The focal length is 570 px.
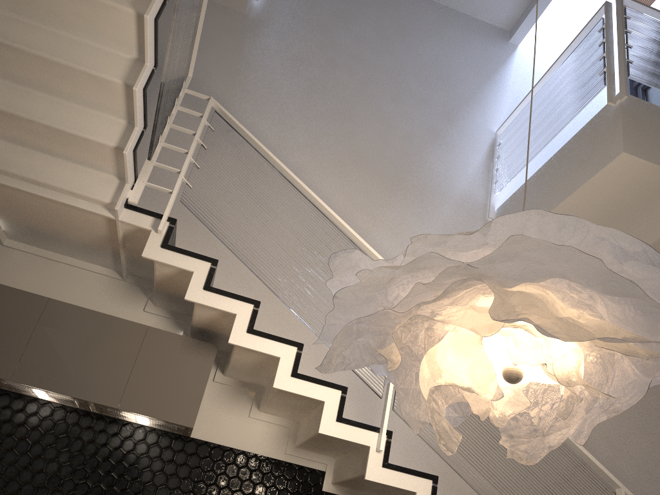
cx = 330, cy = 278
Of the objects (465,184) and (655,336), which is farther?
(465,184)

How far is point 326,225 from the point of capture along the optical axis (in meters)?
3.47

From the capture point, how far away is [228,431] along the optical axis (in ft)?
12.3

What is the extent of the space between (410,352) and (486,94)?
474cm

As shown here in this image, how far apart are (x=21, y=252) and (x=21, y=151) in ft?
3.22

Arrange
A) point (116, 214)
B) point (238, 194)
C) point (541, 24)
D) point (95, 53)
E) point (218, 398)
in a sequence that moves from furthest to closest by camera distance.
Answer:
point (541, 24)
point (218, 398)
point (238, 194)
point (116, 214)
point (95, 53)

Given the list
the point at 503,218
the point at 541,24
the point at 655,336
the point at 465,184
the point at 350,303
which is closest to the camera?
the point at 503,218

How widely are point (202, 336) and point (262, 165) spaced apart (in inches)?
46.7

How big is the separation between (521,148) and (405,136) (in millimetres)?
1022

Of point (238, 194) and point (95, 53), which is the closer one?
point (95, 53)

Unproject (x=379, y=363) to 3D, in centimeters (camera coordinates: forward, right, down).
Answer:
(175, 15, 26)

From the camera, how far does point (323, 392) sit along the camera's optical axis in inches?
122

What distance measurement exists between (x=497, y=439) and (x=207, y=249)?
7.86 feet

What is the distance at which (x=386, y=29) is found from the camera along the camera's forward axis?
5.69 metres

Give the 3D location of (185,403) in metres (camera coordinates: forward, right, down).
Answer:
(3.40, -0.86, 0.74)

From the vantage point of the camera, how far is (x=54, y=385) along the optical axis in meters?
3.25

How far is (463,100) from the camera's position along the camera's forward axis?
559 cm

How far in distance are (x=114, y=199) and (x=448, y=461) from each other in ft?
7.63

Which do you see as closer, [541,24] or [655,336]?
[655,336]

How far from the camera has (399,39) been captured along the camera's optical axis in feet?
18.7

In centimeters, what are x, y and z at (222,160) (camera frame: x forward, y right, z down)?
(345, -65, -71)

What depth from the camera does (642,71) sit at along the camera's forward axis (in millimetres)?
3815

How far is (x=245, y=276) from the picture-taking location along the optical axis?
4224 mm
